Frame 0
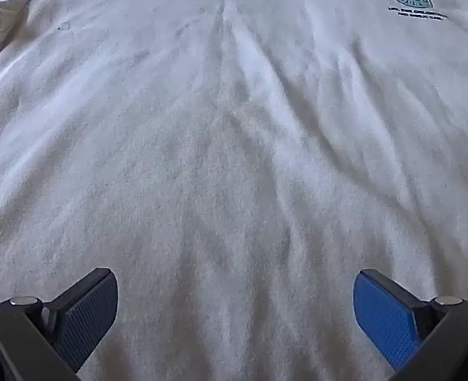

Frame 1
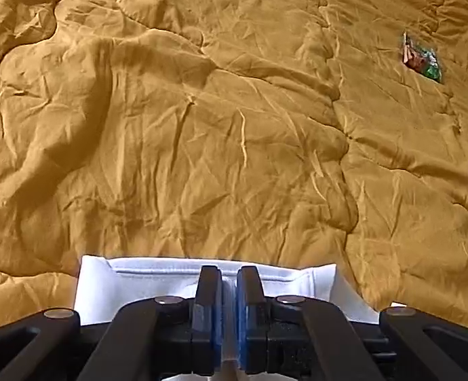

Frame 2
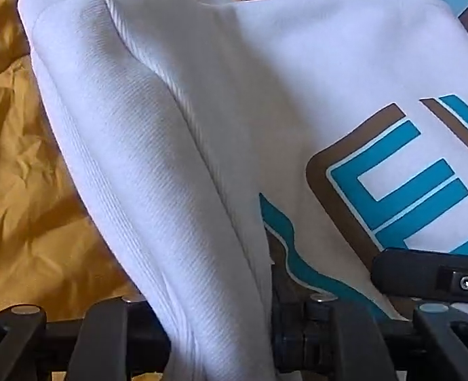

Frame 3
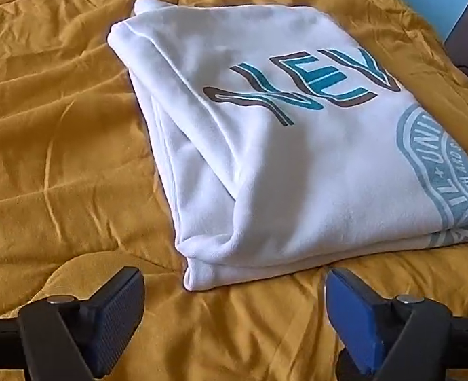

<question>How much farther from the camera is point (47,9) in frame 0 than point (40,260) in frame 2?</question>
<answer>13.0 cm</answer>
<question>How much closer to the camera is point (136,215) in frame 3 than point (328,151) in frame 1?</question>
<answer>25.8 cm</answer>
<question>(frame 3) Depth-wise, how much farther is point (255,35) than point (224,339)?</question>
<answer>20.1 cm</answer>
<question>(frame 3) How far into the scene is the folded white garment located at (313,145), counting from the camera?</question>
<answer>32.6 cm</answer>
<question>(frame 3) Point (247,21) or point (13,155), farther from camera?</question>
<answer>point (247,21)</answer>
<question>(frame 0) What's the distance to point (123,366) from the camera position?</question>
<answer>23.0 cm</answer>
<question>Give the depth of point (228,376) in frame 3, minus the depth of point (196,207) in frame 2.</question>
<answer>11.9 cm</answer>
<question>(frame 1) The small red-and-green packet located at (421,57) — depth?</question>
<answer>101.3 cm</answer>
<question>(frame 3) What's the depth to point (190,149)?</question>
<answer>30.5 cm</answer>
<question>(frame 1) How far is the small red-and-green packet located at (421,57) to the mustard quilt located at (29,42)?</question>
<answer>86.1 cm</answer>
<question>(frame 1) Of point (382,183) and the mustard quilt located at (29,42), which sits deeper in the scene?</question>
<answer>point (382,183)</answer>
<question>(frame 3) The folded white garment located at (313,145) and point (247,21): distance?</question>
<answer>18.4 cm</answer>
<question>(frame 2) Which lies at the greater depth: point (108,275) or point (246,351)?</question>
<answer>point (108,275)</answer>
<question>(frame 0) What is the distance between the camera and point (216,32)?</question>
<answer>36.2 cm</answer>
